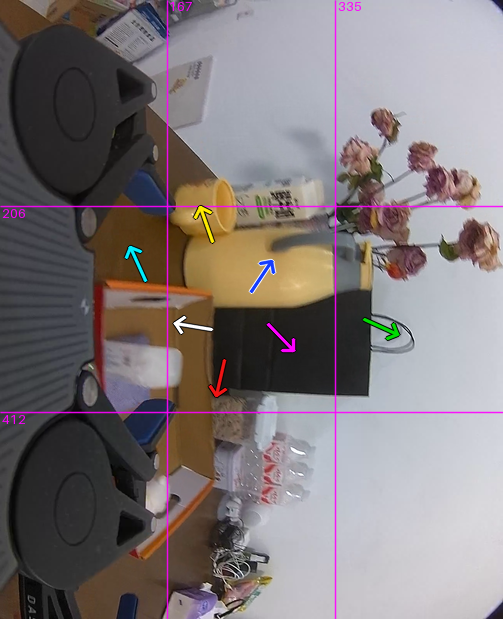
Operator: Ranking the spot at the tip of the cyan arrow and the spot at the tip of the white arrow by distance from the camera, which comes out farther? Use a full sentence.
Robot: In this photo, of the spot at the tip of the cyan arrow and the spot at the tip of the white arrow, the more distant one is the spot at the tip of the white arrow.
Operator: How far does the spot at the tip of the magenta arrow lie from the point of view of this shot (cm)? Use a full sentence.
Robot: The depth of the spot at the tip of the magenta arrow is 56.7 centimeters.
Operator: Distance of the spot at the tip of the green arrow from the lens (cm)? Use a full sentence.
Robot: The distance between the camera and the spot at the tip of the green arrow comes out to 60.1 centimeters.
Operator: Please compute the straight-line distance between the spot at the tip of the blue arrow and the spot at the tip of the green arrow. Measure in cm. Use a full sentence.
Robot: The distance separating the spot at the tip of the blue arrow and the spot at the tip of the green arrow is roughly 37.4 centimeters.
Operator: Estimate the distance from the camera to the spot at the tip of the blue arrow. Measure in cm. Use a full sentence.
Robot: Relative to the camera, the spot at the tip of the blue arrow sits at a depth of 44.3 centimeters.
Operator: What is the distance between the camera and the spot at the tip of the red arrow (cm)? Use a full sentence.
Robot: The depth of the spot at the tip of the red arrow is 59.8 centimeters.
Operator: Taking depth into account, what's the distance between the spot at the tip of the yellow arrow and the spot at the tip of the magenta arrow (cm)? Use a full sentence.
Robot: Measured point to point, the spot at the tip of the yellow arrow and the spot at the tip of the magenta arrow are 32.5 centimeters apart.
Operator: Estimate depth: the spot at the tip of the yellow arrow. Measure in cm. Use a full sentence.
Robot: Along the camera's viewing axis, the spot at the tip of the yellow arrow is 41.6 centimeters out.
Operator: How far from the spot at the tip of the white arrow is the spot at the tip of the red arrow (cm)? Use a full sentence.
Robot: A straight line from the spot at the tip of the red arrow to the spot at the tip of the white arrow would be 22.0 centimeters long.
